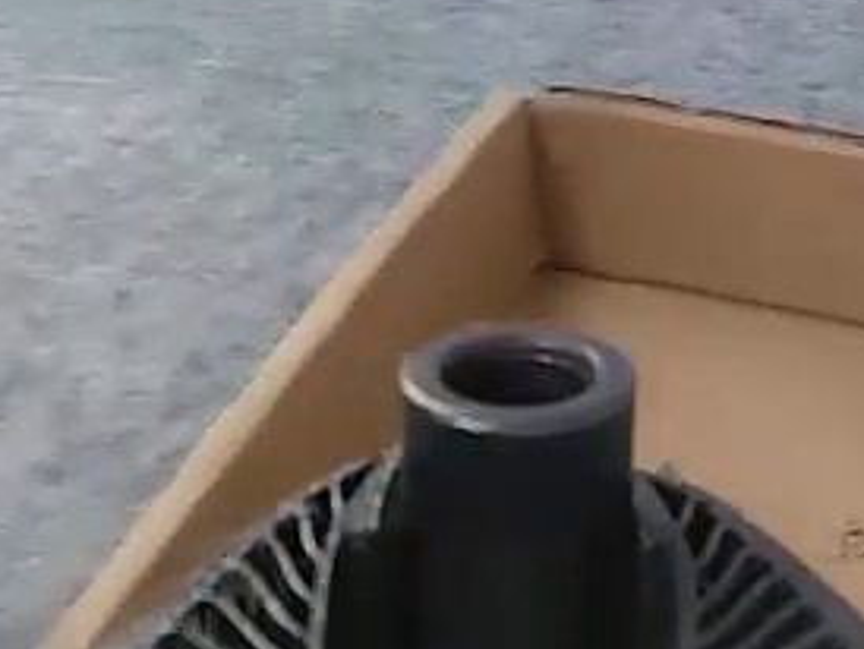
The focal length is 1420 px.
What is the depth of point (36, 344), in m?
0.30
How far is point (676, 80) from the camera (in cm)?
41.8
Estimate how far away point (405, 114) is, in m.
0.39
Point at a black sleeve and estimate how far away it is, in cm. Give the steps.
Location: (512, 600)
Edges: (405, 567), (641, 567)
Size in pixels = 641 - 405 = 236 px
Physical size ≈ 1.9 cm
Distance from the camera = focal length * physical size / size in pixels = 1420 * 1.9 / 236 = 11.4 cm
